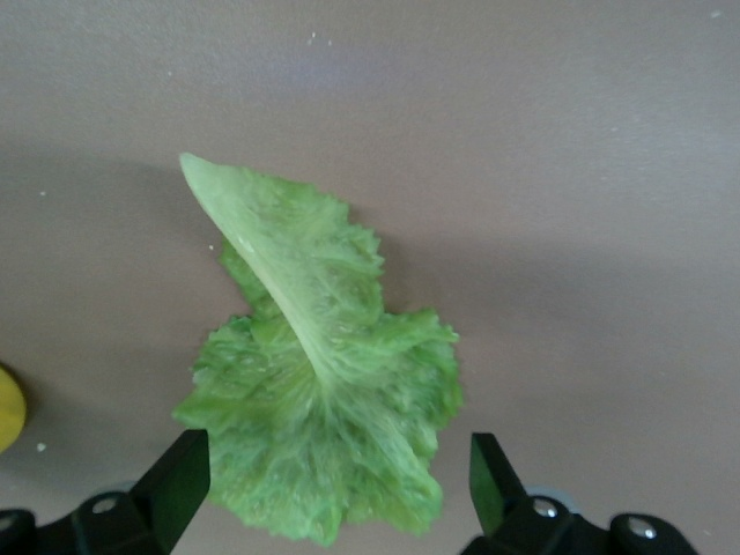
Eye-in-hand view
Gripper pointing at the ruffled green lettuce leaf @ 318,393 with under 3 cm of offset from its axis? Yes.
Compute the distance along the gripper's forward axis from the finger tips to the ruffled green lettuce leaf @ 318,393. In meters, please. Something like 0.011 m.
